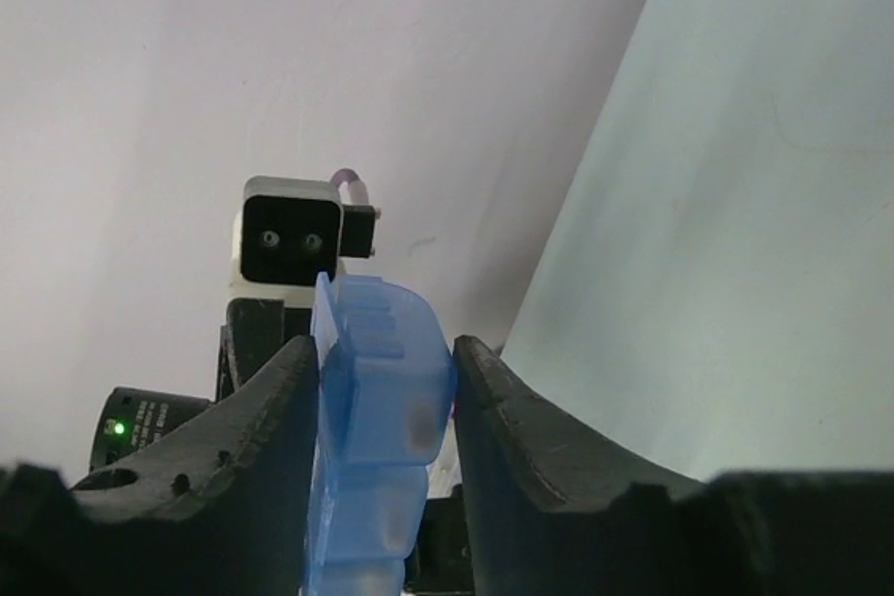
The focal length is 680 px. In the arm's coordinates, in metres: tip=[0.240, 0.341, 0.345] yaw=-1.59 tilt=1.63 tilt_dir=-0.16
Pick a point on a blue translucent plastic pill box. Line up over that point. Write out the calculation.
Blue translucent plastic pill box: pixel (385, 394)
Spot straight below the gripper: right of the picture
Error right in the picture ≈ 0.006 m (measured in the arm's xy plane; from this camera angle, the point appears left of the landing spot)
Error up in the picture ≈ -0.018 m
Picture right, in the arm's axes = (cos(yaw), sin(yaw)) = (cos(-1.59), sin(-1.59)) = (-0.019, -1.000)
Picture up, in the arm's axes = (-sin(yaw), cos(yaw)) = (1.000, -0.019)
Move = error right * picture right + error up * picture up = 0.006 * (-0.019, -1.000) + (-0.018) * (1.000, -0.019) = (-0.018, -0.006) m
Target = tip + move = (0.240, 0.341) + (-0.018, -0.006) = (0.222, 0.335) m
Length of the move = sqrt((-0.018)^2 + (-0.006)^2) = 0.019 m
Lined up already (within 0.02 m)? 0.019 < 0.02, so yes
